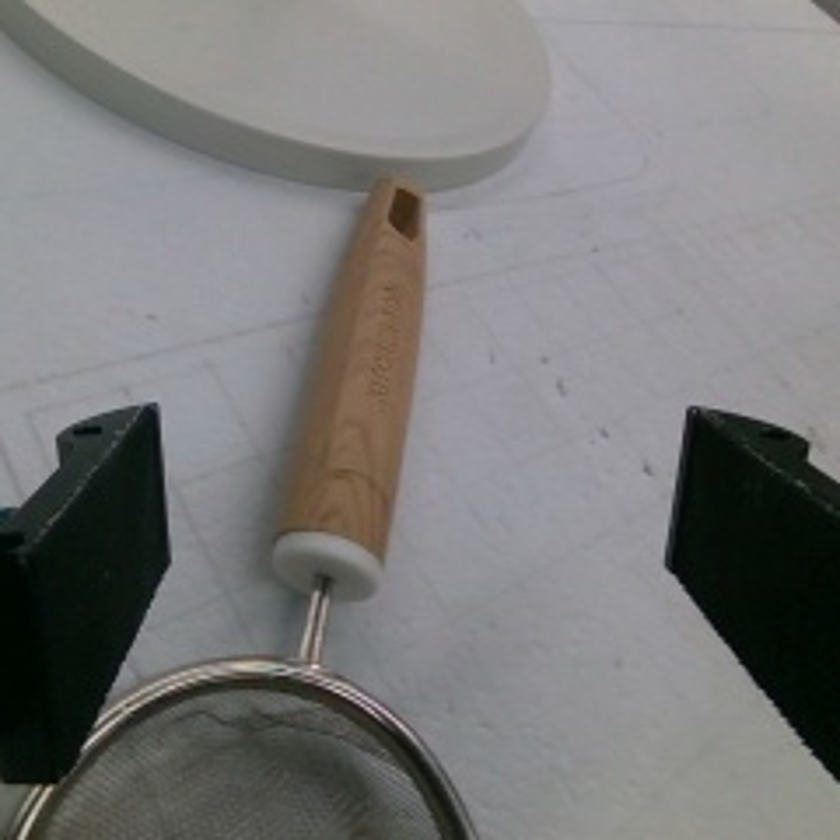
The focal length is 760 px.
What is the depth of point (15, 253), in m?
0.16
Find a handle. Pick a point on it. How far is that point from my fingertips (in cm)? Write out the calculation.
Where the fingertips would meet: at (416, 462), depth ≈ 11.2 cm
Handle: at (355, 425), depth ≈ 14.5 cm
Ahead = object depth - fingertip depth = 14.5 - 11.2 = 3.3 cm
Right of the fingertips ≈ -0.8 cm
Down from the fingertips ≈ -0.5 cm
Straight-line distance = √(ahead² + right² + down²) = √(3.3² + (-0.8)² + (-0.5)²) = 3.4 cm
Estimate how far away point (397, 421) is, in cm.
15.4
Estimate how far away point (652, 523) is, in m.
0.18
